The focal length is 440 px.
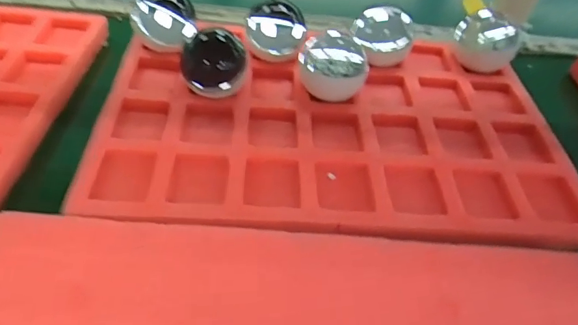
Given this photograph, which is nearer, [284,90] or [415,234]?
[415,234]

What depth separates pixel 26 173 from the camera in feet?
1.430

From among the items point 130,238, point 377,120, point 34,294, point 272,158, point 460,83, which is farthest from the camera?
point 460,83

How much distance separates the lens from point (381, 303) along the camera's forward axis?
1.117 ft

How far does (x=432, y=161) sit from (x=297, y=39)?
0.697 feet

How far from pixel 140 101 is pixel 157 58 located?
0.248 ft

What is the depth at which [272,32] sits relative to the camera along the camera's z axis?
507mm

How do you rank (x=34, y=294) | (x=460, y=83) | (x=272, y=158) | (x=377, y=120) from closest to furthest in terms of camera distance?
(x=34, y=294)
(x=272, y=158)
(x=377, y=120)
(x=460, y=83)

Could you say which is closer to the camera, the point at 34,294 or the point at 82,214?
the point at 34,294

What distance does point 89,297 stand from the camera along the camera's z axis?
12.65 inches

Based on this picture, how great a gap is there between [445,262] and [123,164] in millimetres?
303

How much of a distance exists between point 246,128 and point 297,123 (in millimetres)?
57

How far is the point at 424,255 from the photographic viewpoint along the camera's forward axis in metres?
0.372

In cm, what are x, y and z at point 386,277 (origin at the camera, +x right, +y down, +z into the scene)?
(7.9, 9.4, 35.6)

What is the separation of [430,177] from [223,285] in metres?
0.231

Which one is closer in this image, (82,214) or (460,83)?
(82,214)

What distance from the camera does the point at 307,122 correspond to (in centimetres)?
48.5

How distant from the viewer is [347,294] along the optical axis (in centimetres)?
34.6

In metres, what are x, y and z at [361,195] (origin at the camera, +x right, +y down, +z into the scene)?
(0.068, 0.032, 0.413)

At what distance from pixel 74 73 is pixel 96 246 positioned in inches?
9.80

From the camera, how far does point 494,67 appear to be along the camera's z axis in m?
0.570

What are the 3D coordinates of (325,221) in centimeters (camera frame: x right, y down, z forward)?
(3.2, 5.3, 39.2)

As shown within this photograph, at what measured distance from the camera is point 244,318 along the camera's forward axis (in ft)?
1.073
